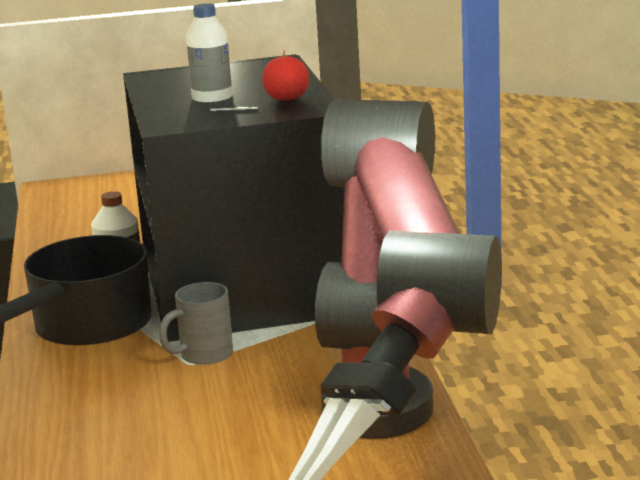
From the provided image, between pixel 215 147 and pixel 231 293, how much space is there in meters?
0.209

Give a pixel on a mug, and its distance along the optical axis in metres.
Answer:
(200, 324), 1.801 metres

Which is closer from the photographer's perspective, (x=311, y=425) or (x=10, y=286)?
(x=311, y=425)

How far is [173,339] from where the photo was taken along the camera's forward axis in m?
1.892

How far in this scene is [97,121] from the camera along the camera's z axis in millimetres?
2535

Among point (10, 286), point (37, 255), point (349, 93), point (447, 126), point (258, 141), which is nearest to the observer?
point (258, 141)

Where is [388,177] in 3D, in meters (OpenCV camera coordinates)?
(0.075, -0.068, 1.514)

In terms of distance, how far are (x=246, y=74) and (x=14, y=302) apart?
0.511 metres

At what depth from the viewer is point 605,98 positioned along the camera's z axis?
513.0 centimetres

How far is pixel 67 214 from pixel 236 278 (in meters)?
0.603

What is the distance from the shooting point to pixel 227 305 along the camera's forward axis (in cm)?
181.9

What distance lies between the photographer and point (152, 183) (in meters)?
1.807

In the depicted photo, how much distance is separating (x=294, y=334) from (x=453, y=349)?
1480mm

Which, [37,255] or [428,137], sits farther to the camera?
[37,255]

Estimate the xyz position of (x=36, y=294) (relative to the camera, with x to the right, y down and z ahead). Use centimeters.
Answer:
(-36.8, 7.1, 180.8)

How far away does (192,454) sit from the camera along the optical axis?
1611 millimetres

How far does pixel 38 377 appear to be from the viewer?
181.7 cm

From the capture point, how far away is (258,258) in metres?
1.875
